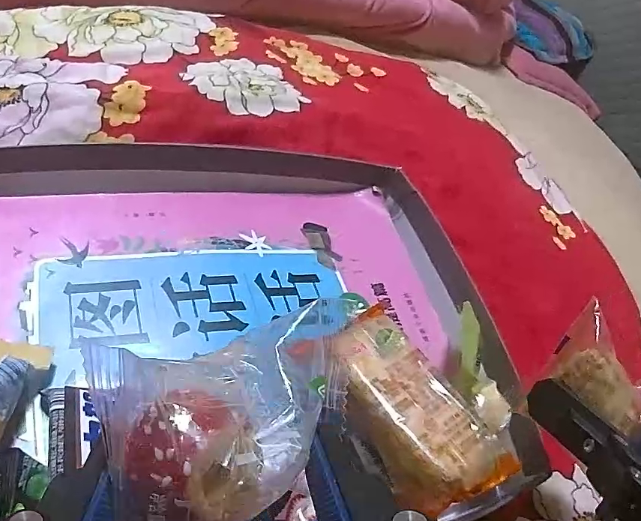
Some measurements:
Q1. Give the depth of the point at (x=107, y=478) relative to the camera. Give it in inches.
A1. approximately 3.2 inches

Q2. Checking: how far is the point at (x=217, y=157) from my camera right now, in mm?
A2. approximately 270 millimeters

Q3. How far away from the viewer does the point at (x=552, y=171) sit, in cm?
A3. approximately 60.9 centimeters

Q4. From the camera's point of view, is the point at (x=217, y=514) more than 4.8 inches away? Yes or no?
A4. no

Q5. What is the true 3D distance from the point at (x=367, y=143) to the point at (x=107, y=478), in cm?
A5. approximately 33.1 centimeters

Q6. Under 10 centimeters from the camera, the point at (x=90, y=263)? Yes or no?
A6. no

